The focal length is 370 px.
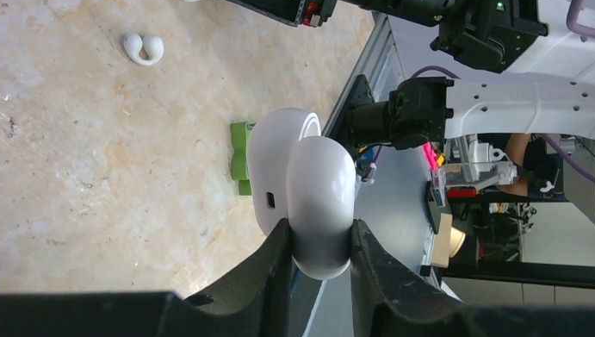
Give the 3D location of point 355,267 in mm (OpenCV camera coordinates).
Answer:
(18, 30, 112)

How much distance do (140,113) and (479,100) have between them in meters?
0.39

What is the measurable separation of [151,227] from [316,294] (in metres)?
0.25

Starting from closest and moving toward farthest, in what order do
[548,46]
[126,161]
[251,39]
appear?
[126,161] < [548,46] < [251,39]

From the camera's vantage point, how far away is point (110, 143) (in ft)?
0.86

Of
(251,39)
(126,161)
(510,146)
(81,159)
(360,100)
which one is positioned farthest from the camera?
(510,146)

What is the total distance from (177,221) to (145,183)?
4.2 centimetres

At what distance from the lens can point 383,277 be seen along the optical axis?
8.6cm

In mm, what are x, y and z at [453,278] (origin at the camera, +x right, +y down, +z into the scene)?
(1861, 1315, 4270)

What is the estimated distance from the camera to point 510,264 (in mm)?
4064

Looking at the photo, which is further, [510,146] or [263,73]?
[510,146]

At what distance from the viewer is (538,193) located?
3.869 feet

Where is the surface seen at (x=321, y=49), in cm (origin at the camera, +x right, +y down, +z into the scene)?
(3.4, -16.5, 52.2)

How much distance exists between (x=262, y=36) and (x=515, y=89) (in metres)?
0.31

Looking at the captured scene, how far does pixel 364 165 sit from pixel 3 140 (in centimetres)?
48.4

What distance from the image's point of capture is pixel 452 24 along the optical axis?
32.0 centimetres

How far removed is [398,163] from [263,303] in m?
0.74

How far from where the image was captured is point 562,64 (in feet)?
1.11

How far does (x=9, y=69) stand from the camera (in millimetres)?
218

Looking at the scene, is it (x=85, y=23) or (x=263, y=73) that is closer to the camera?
(x=85, y=23)

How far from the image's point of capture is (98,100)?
258 mm

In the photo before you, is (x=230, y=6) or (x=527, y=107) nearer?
(x=230, y=6)

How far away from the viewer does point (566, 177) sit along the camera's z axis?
3.563ft
